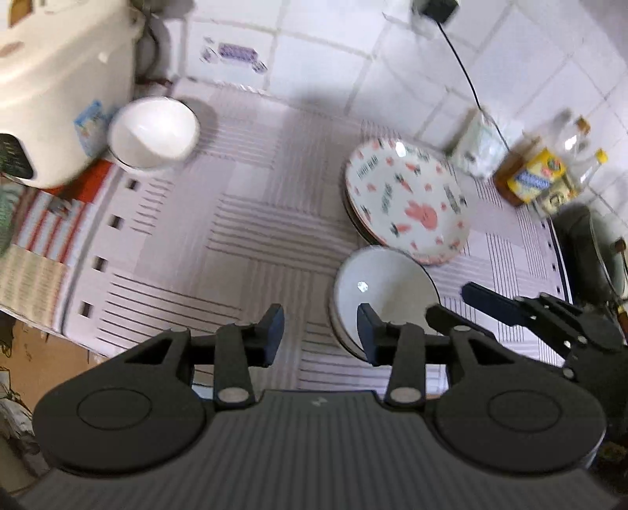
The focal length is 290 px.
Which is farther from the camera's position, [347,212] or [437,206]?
[437,206]

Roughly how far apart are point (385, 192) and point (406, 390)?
1.186 ft

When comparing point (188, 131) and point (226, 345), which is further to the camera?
point (188, 131)

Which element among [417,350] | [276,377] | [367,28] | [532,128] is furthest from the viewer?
[532,128]

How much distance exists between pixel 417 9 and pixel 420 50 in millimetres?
105

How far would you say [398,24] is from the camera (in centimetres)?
32.4

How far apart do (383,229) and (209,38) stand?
40.3 cm

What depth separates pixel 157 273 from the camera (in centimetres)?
29.2

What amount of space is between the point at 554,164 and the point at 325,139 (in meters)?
0.447

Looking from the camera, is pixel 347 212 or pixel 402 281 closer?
pixel 402 281

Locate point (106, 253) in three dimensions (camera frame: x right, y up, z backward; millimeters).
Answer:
(-248, -10, -280)

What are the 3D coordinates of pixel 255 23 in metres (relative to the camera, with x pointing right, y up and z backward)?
(-0.092, 0.331, -0.342)

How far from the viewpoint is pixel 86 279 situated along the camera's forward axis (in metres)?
0.260

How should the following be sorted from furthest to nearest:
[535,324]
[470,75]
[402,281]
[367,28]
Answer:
[470,75] > [367,28] > [402,281] > [535,324]

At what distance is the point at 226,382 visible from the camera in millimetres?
66

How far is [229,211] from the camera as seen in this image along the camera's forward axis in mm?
349

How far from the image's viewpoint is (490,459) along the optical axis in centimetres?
3.7

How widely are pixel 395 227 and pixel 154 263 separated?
0.301m

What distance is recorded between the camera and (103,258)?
10.89 inches

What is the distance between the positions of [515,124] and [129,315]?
66.3cm

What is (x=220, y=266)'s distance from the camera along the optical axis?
317 mm

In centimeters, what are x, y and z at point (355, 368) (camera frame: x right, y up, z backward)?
(4.3, -14.1, -31.0)

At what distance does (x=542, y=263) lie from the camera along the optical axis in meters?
0.499
